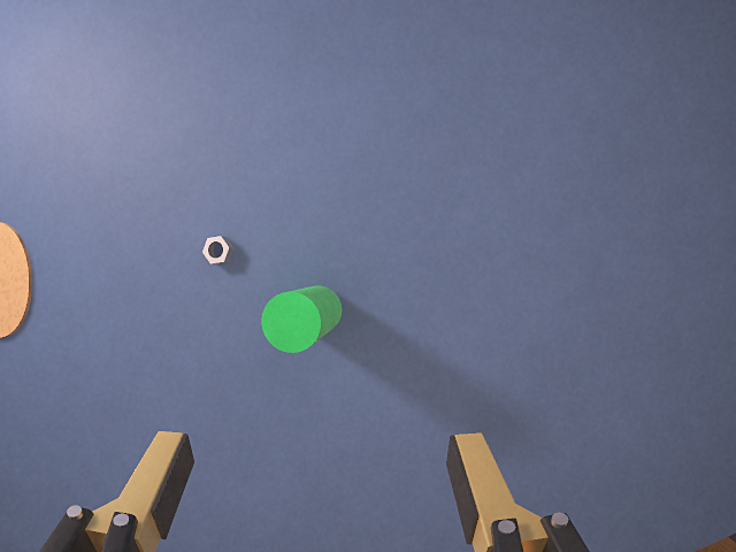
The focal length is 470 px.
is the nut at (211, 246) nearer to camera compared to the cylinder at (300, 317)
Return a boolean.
False
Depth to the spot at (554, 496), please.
About 269 millimetres.
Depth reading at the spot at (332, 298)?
About 263 millimetres.
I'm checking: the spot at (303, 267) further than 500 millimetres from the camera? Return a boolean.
False
